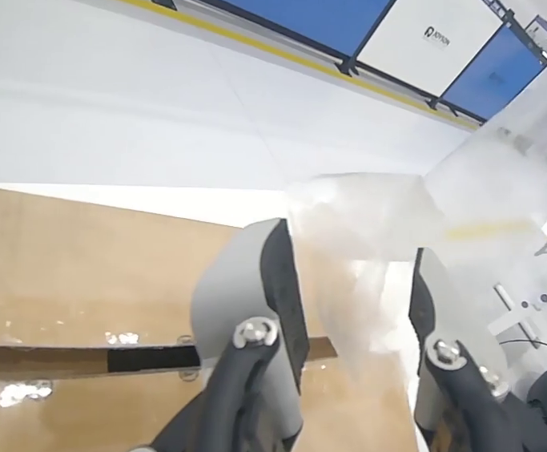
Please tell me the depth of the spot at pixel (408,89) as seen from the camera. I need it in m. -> 3.55 metres, roughly.
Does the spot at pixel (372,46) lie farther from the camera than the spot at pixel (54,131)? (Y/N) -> Y
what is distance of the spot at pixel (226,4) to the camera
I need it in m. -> Depth: 2.41 metres.
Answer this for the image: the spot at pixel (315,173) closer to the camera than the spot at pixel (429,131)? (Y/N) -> Y
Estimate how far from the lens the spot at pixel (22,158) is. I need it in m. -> About 1.23 metres.
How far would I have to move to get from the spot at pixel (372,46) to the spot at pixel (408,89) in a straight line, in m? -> About 0.75 metres apart.
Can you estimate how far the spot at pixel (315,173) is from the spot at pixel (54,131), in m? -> Best guess: 1.10 metres.
